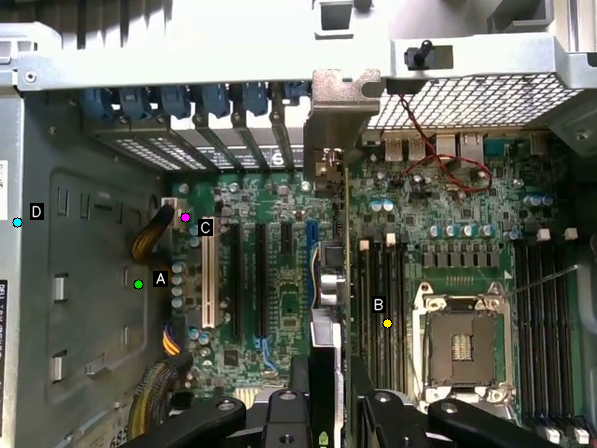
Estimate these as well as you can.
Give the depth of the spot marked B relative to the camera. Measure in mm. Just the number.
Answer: 287
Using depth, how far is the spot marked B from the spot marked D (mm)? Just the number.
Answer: 244
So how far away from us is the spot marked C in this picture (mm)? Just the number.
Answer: 298
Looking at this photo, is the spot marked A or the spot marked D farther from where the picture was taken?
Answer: spot marked A
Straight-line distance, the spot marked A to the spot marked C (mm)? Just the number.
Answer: 64
